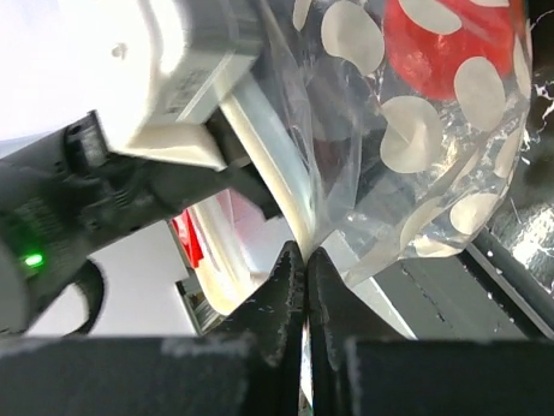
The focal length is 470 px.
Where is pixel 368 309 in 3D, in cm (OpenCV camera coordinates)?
(1.8, 2.0, 9.3)

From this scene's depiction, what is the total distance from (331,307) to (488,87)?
0.446 feet

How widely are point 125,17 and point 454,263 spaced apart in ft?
1.028

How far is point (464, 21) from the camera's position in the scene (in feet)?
0.584

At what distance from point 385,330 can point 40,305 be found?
0.366ft

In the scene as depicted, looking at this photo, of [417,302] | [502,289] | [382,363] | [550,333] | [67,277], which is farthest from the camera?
[417,302]

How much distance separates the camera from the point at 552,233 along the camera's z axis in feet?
0.884

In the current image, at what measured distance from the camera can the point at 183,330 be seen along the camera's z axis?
7.912ft

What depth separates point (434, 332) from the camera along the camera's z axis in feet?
1.332

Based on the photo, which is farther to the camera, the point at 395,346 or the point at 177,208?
the point at 177,208

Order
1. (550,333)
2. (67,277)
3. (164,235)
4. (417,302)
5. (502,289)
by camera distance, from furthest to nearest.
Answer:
(164,235) → (417,302) → (502,289) → (550,333) → (67,277)

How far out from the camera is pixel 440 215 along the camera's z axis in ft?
0.673

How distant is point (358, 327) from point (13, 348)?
0.059 metres

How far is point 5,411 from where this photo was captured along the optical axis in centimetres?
3.3

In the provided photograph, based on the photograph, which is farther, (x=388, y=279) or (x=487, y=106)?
(x=388, y=279)

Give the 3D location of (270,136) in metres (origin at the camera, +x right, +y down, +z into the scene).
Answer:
(-0.001, -0.020, 0.131)

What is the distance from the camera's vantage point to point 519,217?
0.944ft

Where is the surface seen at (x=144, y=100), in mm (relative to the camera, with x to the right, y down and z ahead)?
(-33, -27, 120)

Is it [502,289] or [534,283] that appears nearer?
[534,283]

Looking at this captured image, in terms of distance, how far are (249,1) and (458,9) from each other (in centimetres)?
9.7

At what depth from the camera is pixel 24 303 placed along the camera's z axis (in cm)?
14.1

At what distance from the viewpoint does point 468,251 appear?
1.129 feet

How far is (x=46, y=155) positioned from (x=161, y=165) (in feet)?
0.158
